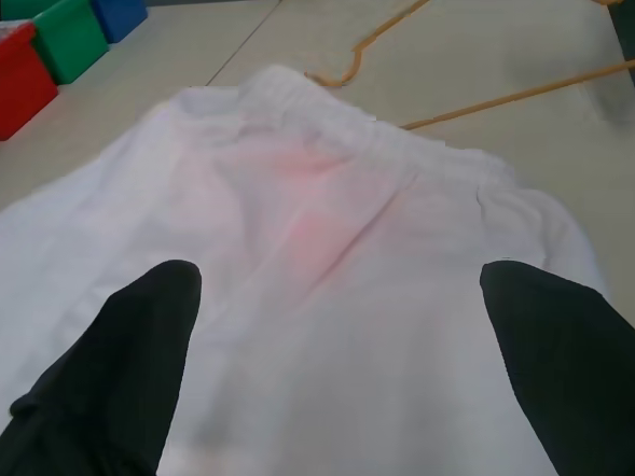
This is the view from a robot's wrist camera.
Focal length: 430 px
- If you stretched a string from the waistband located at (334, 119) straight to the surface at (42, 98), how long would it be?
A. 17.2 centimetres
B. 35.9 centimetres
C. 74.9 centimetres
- B
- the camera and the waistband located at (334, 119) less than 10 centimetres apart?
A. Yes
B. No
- B
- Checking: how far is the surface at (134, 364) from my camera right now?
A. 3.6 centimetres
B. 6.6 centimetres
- B
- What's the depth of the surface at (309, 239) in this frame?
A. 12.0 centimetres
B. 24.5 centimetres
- B
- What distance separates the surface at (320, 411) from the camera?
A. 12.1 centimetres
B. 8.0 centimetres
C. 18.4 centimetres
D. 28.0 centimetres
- C
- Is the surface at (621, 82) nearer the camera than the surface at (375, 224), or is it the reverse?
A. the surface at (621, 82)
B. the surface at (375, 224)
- B
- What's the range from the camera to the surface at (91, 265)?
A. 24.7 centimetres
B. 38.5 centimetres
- A
